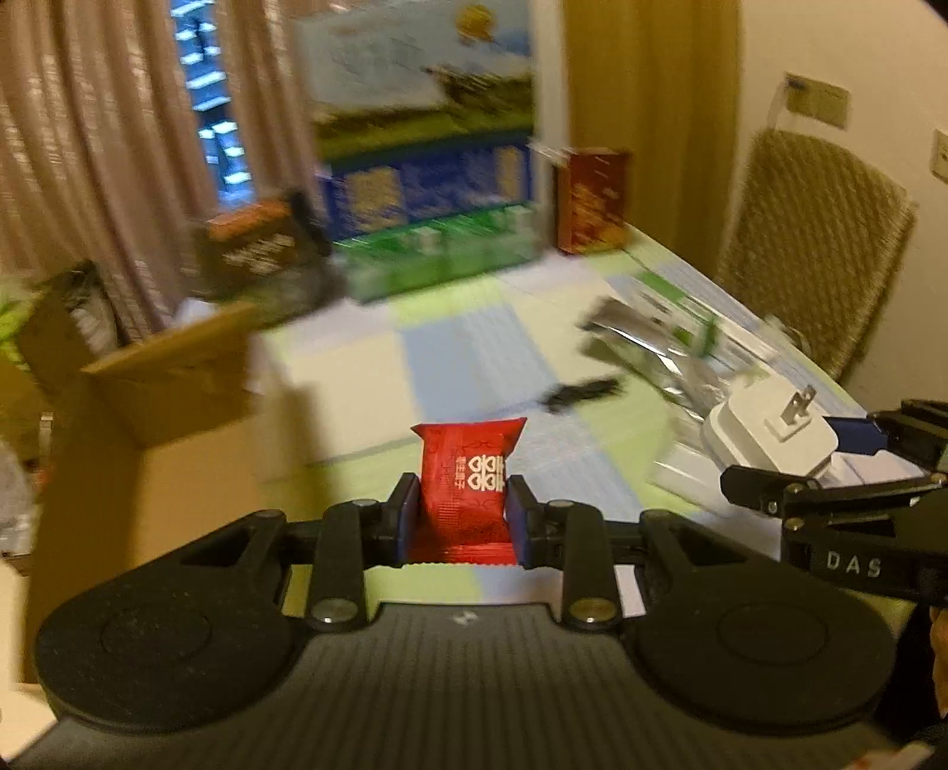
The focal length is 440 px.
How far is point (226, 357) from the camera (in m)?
0.395
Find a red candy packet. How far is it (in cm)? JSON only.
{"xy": [462, 525], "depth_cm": 13.9}
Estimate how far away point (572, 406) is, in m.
0.418
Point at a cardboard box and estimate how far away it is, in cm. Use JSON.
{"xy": [166, 450], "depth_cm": 41.3}
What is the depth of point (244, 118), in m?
1.126
